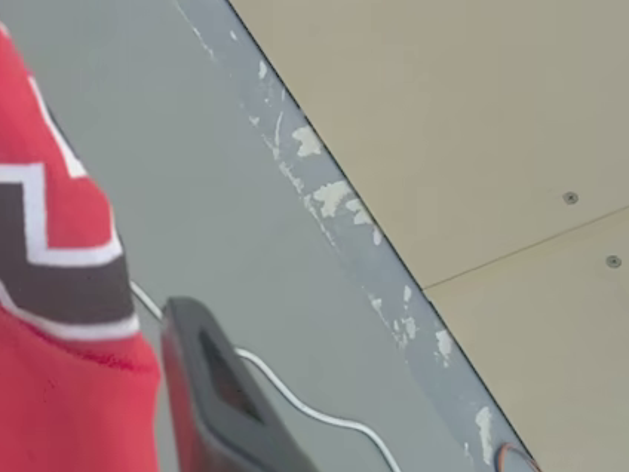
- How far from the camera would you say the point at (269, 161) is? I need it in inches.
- approx. 39.4 in
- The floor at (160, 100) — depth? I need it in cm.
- approx. 89.5 cm
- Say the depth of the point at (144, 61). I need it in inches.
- approx. 35.6 in
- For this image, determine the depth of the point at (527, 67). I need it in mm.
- approx. 984 mm
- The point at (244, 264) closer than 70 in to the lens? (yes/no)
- yes
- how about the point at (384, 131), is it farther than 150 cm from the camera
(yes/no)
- no
